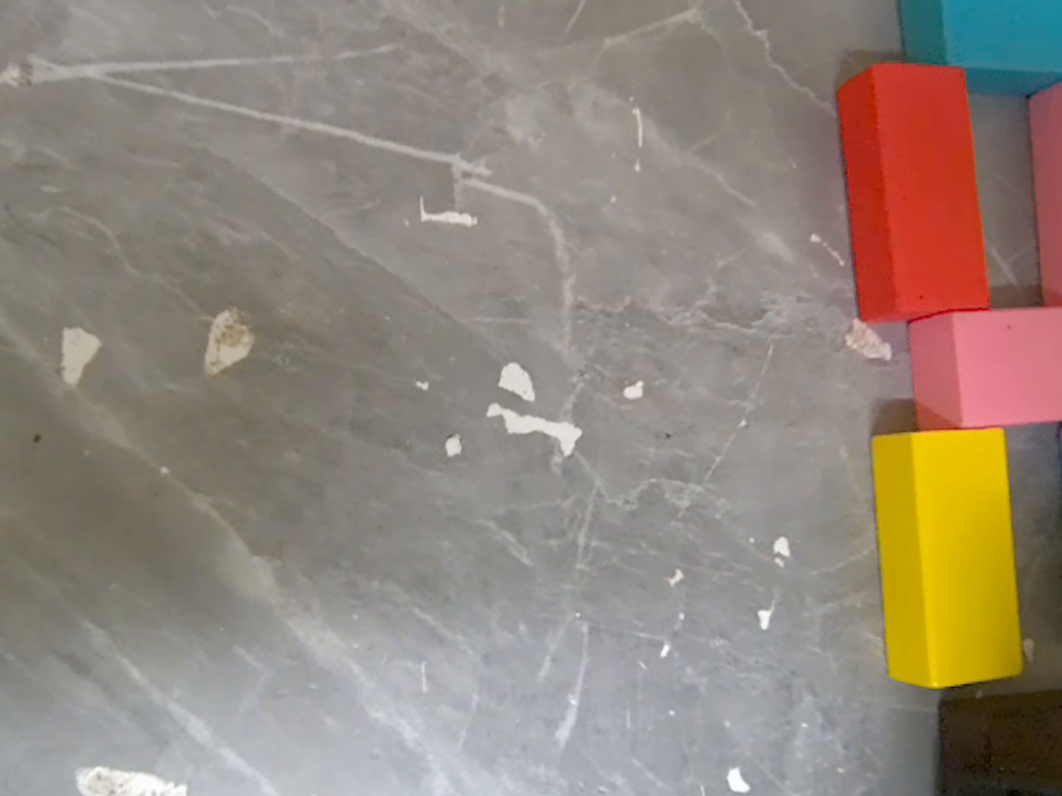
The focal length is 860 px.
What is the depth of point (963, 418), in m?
0.22
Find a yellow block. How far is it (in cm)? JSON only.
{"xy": [943, 470], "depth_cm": 22.1}
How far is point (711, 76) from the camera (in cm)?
22.3
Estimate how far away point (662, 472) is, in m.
0.21
